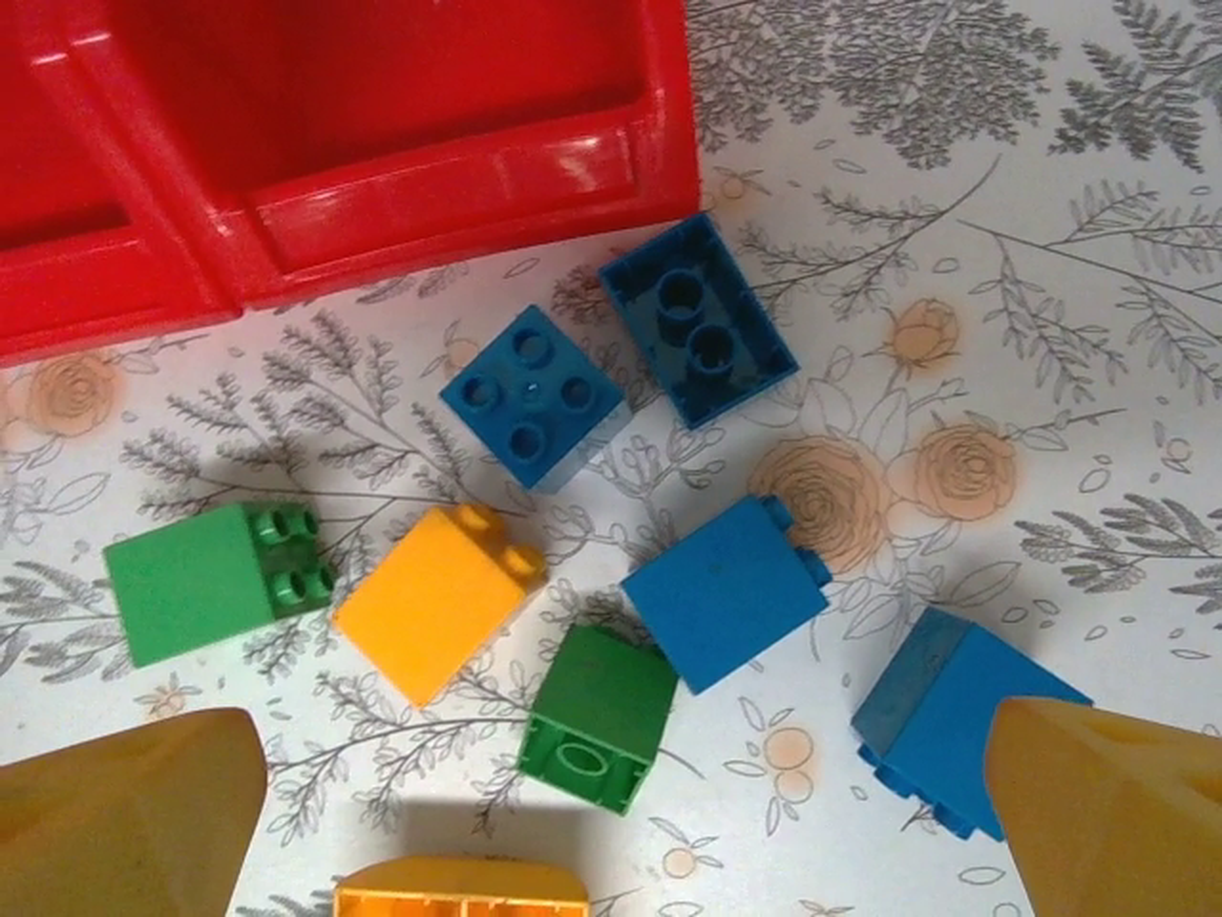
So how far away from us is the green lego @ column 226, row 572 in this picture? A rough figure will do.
182 millimetres
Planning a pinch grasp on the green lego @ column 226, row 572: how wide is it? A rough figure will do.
30 millimetres
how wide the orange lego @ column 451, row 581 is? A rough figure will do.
31 millimetres
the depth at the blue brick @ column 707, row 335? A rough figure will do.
192 millimetres
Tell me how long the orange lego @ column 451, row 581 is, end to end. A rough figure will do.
45 millimetres
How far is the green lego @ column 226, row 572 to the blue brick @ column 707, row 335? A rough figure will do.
134 millimetres
